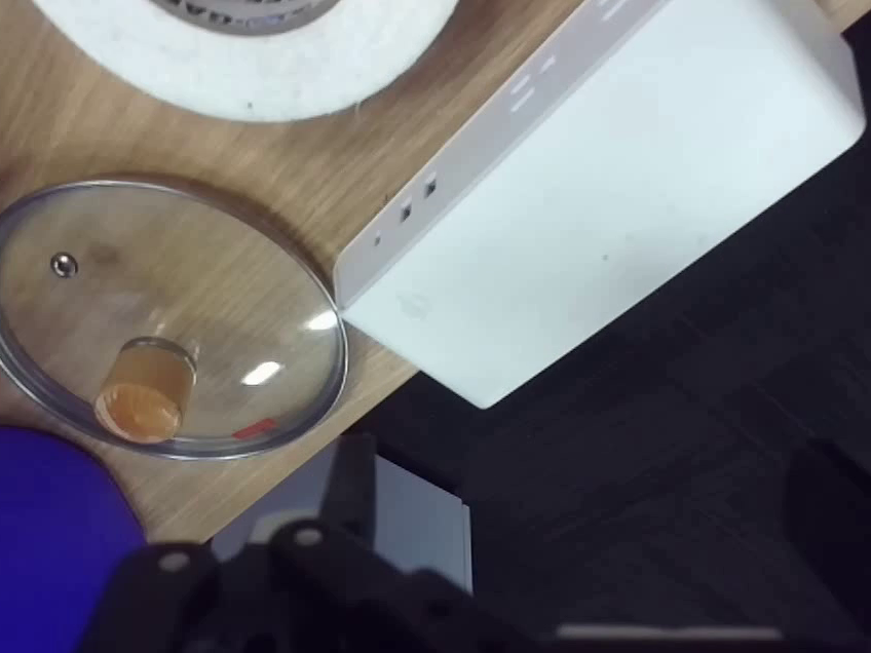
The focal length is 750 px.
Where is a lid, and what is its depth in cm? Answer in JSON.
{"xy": [131, 273], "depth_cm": 33.2}
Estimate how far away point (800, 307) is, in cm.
128.0
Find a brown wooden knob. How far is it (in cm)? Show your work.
Pixel: (141, 404)
Edges: (125, 437), (172, 343)
Apparent span = sqrt((172 - 125)**2 + (437 - 343)**2) = 105 px
Real span ~ 4.4 cm
Distance from the camera = focal length * real span / apparent span = 750 * 4.4 / 105 = 31.4 cm
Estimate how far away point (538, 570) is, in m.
1.881
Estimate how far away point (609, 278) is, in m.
0.261
